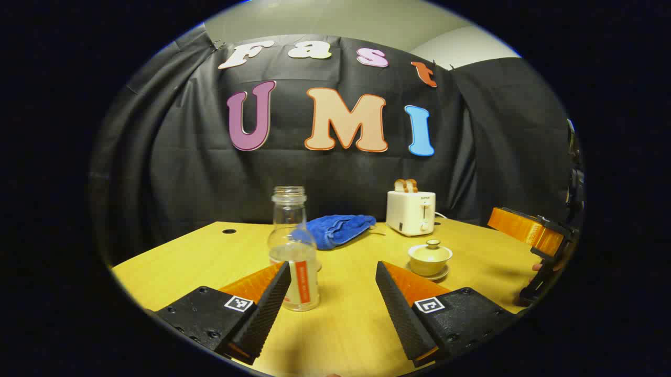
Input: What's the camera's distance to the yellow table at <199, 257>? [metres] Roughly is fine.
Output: 0.29 metres
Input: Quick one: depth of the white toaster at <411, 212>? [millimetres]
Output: 497 millimetres
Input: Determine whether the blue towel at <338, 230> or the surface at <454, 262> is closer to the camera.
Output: the surface at <454, 262>
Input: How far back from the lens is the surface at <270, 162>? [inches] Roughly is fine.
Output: 24 inches
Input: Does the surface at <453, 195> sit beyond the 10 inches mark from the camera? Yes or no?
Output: yes
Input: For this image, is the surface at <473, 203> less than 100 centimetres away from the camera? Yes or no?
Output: yes
